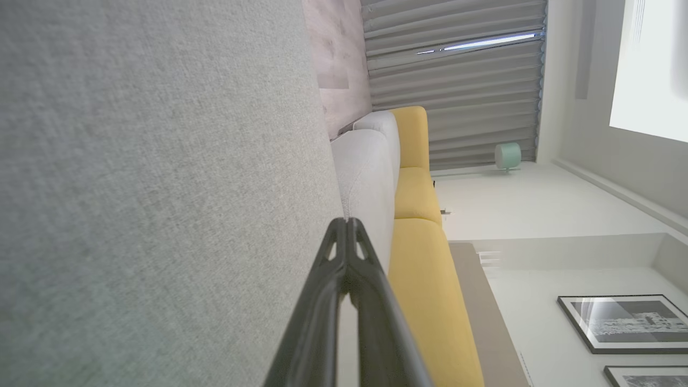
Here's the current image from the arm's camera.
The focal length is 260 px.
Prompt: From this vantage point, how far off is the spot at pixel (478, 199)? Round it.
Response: Looks like 2.6 m.

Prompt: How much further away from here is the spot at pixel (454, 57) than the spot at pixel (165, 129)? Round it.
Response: By about 3.0 m.

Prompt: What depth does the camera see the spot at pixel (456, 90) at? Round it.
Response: It's 3.2 m away.

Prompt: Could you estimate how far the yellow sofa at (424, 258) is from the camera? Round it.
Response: Roughly 1.3 m from the viewpoint.

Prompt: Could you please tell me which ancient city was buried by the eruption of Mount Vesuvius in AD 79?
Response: Pompeii

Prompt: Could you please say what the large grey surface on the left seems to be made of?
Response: It seems to be made of woven fabric.

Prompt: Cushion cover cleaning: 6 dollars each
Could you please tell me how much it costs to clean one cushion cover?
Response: It costs 6 dollars to clean one cushion cover.

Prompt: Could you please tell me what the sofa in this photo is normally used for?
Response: It is normally used for sitting and relaxing on.

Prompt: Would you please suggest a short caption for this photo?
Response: Sideways view of a bright living room

